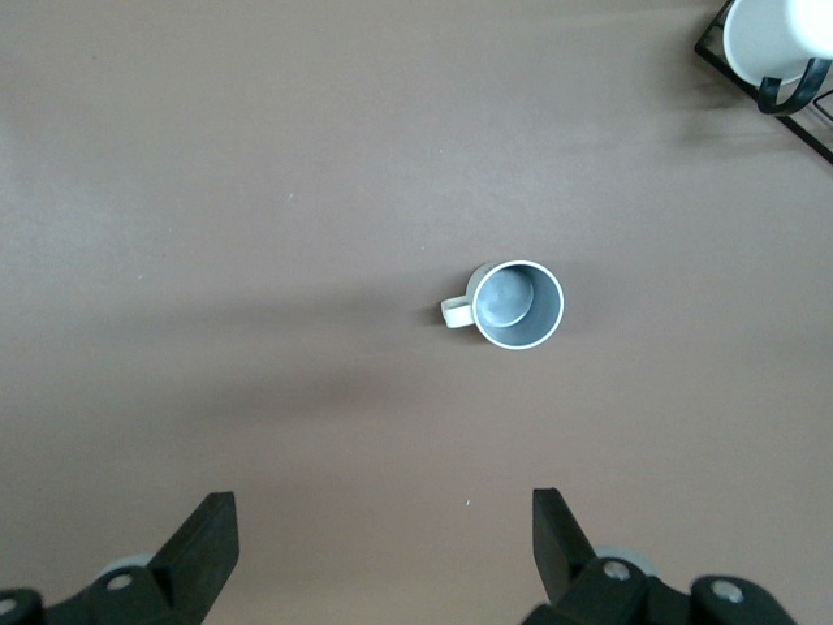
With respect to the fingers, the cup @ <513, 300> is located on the right.
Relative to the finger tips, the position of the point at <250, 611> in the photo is lower.
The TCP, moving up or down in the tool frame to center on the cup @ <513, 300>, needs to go 30 mm up.
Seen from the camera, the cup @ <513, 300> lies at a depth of 549 mm.
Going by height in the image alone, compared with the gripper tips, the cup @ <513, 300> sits higher.
